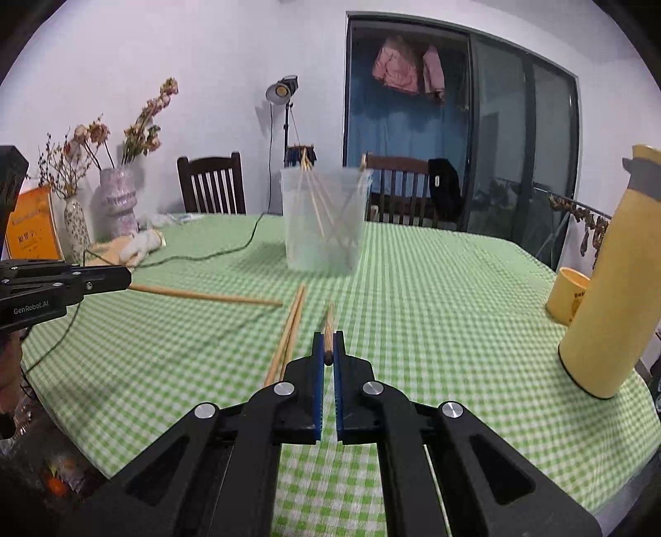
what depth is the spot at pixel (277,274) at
roughly 437 millimeters
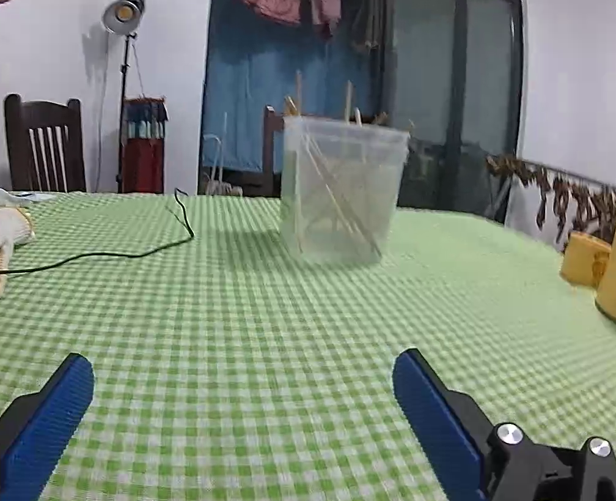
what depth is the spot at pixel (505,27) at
roughly 2279 millimeters
